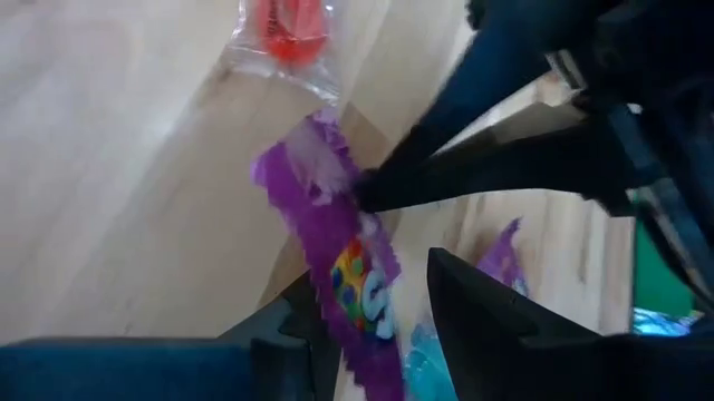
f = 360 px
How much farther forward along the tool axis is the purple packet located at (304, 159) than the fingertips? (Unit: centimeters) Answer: 2.1 cm.
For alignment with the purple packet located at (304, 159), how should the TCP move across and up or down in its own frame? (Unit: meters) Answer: 0.029 m left, 0.028 m up.
